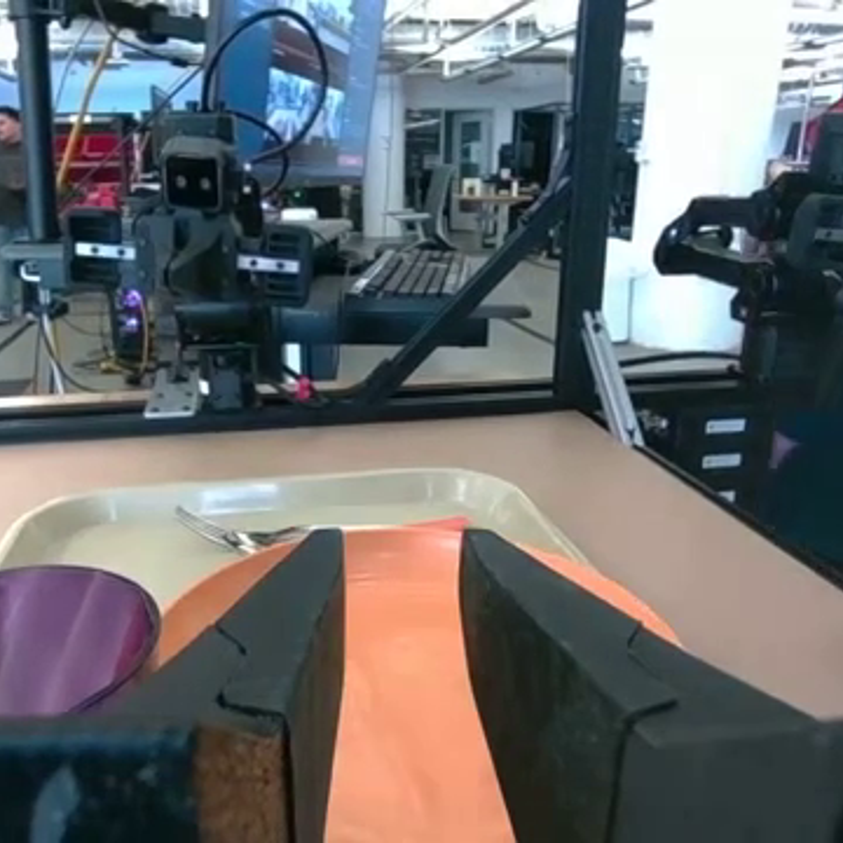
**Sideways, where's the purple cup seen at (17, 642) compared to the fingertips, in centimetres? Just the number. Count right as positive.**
-11.3

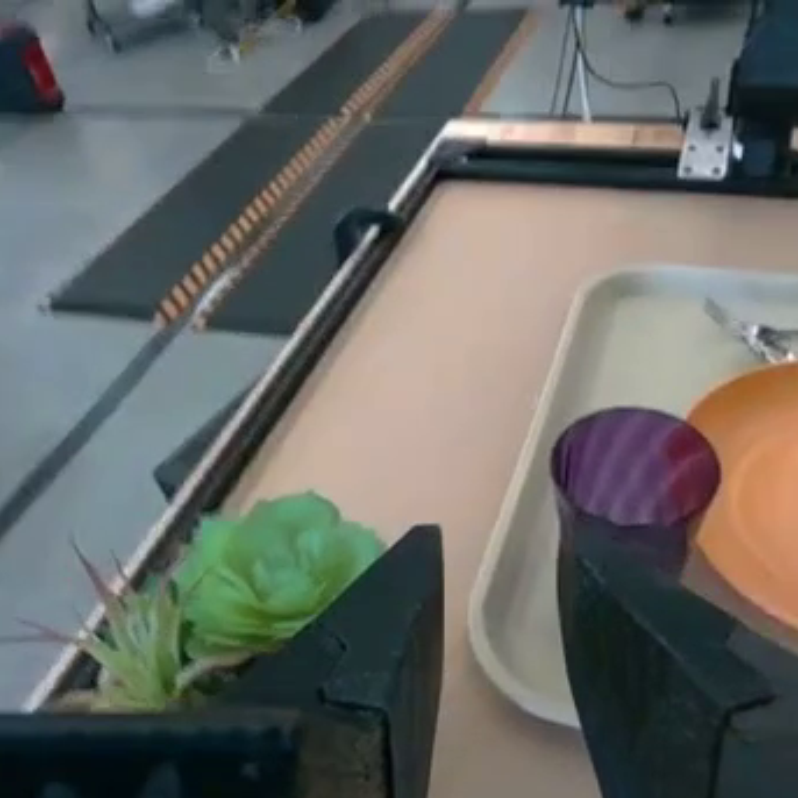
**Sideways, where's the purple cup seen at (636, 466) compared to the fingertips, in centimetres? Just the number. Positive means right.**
10.4

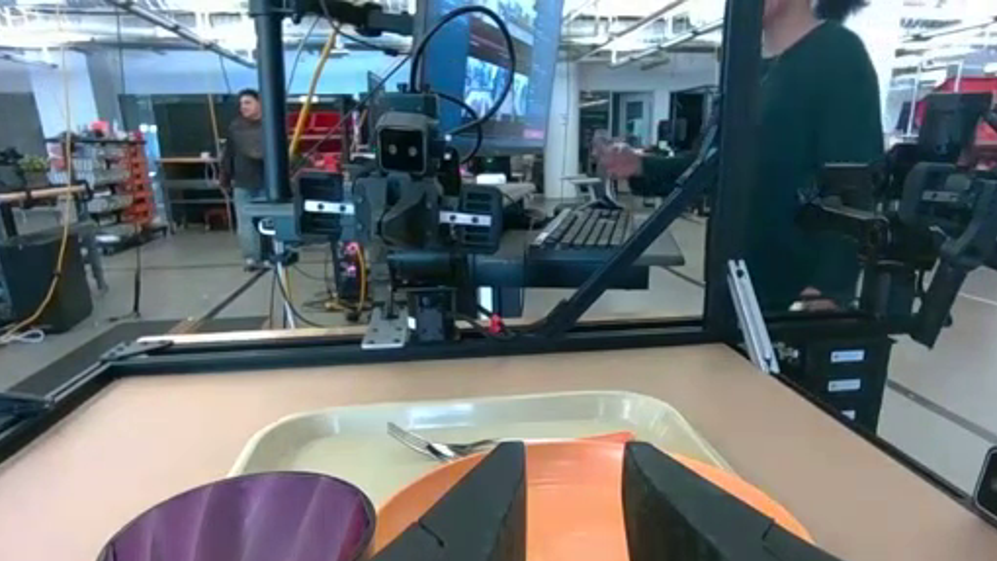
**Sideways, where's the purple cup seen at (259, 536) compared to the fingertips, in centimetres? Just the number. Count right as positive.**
-11.1

